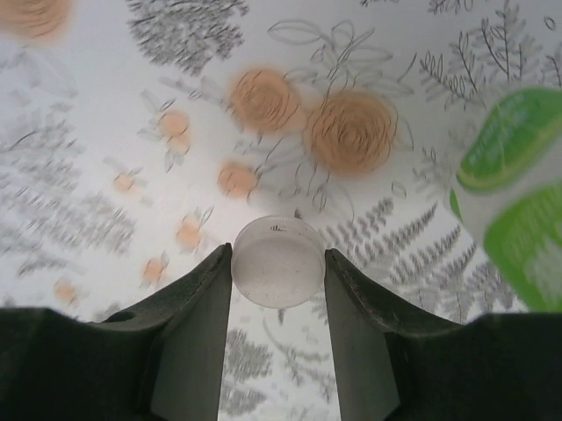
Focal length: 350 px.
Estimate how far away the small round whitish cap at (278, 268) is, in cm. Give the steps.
Physical size ≈ 3.9 cm
Edge pixels: (278, 216), (278, 308)
Size in pixels = 308 - 216 = 92 px
Distance = focal length * physical size / size in pixels = 350 * 3.9 / 92 = 14.8 cm
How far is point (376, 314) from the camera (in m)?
0.08
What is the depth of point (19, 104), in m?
0.16
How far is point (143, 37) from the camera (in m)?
0.14
